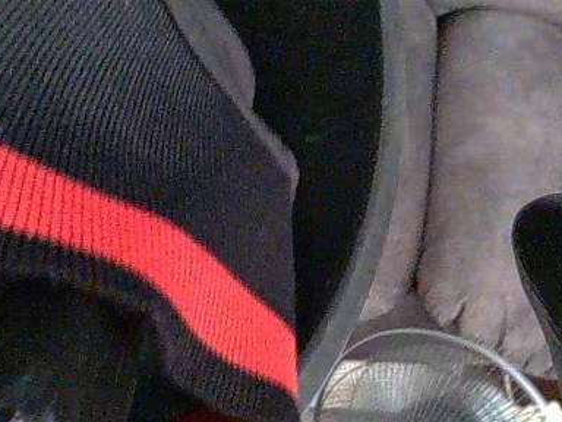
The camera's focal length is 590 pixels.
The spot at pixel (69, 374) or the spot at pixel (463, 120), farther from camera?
the spot at pixel (463, 120)
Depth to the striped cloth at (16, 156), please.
3.1 in
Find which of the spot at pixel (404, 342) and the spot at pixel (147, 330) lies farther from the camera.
the spot at pixel (404, 342)
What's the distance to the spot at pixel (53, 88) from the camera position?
3.4 in
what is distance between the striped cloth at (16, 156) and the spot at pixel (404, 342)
29.0 in
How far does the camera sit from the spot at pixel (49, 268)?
2.6 in
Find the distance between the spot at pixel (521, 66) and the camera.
34.3 in
